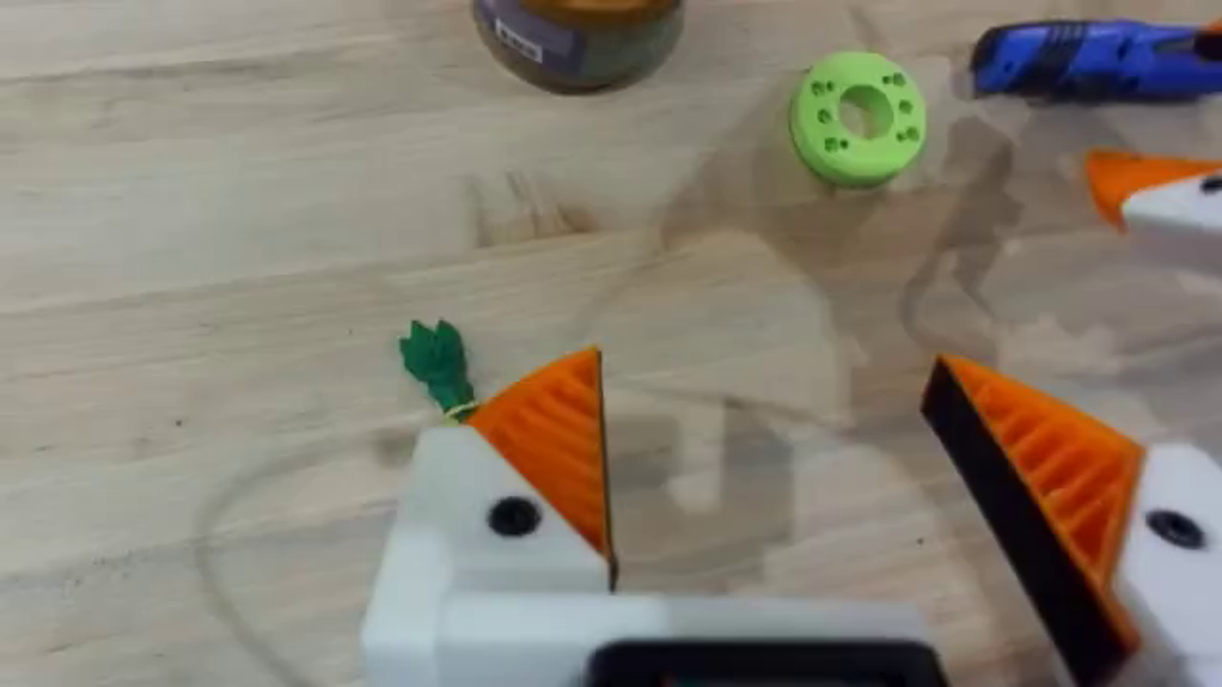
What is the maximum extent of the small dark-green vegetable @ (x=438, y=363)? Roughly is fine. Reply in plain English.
Best guess, 5 cm.
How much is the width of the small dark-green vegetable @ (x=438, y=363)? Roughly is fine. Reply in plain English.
I'd say 3 cm.
